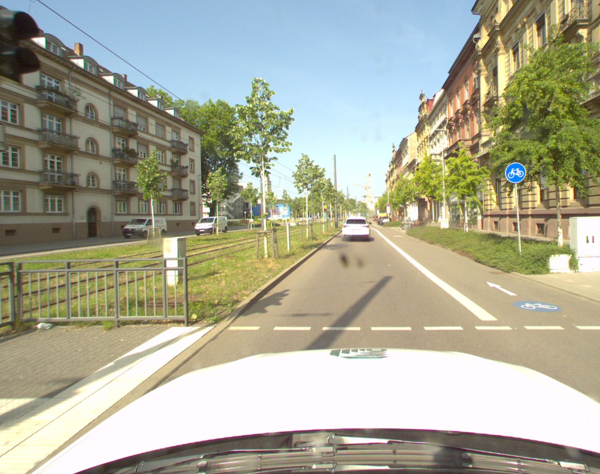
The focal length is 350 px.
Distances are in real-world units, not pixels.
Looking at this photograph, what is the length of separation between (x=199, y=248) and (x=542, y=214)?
65.0 feet

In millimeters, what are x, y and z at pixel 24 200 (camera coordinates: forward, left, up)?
(29364, 19959, 2845)

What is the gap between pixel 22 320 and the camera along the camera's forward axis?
18.7ft

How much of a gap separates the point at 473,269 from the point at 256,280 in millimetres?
6167

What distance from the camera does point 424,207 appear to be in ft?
190

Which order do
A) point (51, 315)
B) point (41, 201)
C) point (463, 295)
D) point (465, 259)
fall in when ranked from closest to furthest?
point (51, 315) → point (463, 295) → point (465, 259) → point (41, 201)

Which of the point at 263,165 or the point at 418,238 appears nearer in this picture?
the point at 263,165

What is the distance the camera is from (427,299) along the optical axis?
243 inches

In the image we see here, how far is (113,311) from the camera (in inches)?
246

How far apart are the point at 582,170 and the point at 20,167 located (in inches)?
1381

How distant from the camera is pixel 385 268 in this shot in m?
10.1

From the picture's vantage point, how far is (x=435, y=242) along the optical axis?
61.8 ft

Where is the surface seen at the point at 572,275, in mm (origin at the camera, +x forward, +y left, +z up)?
(7709, -6743, -960)

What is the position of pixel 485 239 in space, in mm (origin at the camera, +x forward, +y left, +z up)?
(14878, -8585, -130)

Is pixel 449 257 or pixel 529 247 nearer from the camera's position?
pixel 529 247

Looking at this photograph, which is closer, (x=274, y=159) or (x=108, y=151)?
(x=274, y=159)

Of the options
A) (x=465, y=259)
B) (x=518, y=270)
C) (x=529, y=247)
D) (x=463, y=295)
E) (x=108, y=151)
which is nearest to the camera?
(x=463, y=295)

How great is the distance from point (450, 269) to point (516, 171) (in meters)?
3.55

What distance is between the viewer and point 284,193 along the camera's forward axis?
62584 millimetres

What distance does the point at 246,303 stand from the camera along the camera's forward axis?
245 inches

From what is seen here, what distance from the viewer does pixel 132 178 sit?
41.1 metres

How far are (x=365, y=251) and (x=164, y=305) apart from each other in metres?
10.4

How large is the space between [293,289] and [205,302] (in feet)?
6.15
